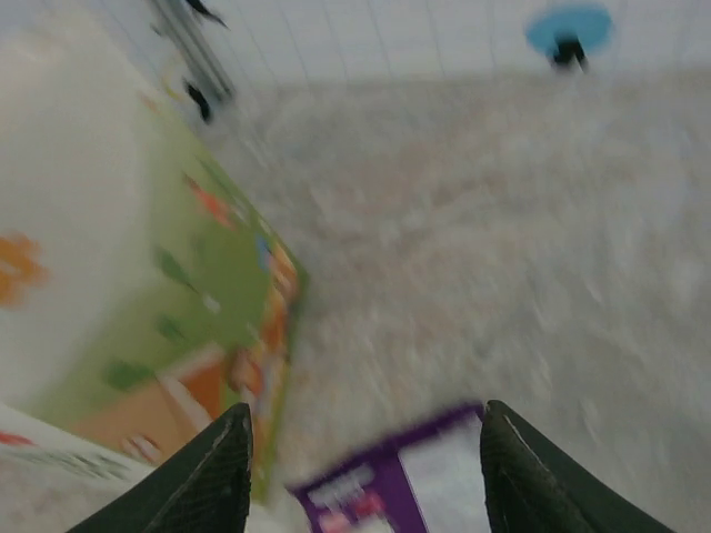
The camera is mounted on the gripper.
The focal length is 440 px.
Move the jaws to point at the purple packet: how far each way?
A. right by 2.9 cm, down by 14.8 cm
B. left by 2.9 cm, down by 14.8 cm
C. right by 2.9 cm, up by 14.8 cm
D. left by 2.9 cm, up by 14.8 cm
A
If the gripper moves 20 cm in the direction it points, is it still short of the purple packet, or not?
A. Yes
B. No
B
